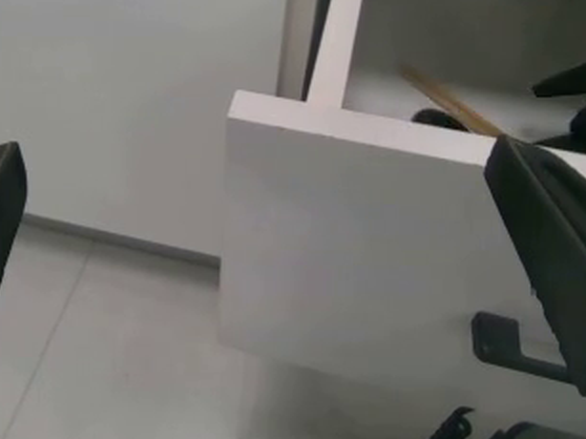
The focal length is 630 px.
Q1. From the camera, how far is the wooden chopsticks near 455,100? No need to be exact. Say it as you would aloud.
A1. Fifty-two centimetres

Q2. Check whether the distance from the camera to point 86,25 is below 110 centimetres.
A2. Yes

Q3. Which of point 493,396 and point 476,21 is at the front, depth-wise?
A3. Point 493,396

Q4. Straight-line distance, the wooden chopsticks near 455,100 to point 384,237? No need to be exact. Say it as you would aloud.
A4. Twenty-nine centimetres

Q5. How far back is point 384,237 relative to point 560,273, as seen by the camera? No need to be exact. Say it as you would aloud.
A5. Seventeen centimetres

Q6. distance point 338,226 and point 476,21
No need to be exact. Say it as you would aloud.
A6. Forty centimetres

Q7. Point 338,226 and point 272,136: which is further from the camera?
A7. Point 338,226

